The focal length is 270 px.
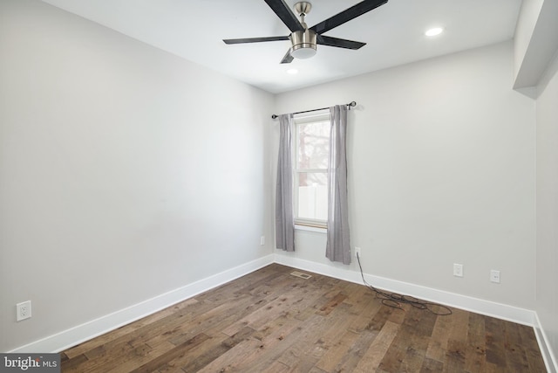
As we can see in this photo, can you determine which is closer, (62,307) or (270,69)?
(62,307)

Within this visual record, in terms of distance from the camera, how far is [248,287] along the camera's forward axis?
3303 millimetres

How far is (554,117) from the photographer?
6.14 feet

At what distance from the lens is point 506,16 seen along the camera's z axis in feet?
7.03

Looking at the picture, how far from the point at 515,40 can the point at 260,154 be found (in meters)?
2.96

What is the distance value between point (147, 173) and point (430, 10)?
2785mm

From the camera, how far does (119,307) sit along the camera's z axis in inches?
97.5

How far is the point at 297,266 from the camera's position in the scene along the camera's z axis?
3.99 meters

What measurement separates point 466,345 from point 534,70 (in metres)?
2.21

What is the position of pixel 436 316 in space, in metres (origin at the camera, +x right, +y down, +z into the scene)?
(1.51, 1.24, 2.61)

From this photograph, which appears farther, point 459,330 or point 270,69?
point 270,69

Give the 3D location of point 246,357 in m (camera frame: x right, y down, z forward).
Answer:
(-0.24, 1.27, 2.03)

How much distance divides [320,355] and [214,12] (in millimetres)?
2743

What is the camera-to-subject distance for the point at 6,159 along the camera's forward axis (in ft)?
6.14

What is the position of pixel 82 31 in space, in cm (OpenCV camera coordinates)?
(-160, -125, 222)

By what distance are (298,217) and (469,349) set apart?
247 cm

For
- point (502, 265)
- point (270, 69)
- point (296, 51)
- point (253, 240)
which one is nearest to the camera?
point (296, 51)

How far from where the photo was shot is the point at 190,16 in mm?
2168

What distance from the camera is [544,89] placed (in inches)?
83.7

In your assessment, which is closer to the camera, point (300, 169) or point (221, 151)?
point (221, 151)

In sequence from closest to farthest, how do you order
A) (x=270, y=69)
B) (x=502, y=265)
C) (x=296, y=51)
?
1. (x=296, y=51)
2. (x=502, y=265)
3. (x=270, y=69)

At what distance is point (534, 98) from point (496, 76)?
364mm

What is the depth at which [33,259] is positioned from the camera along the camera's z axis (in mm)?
1994
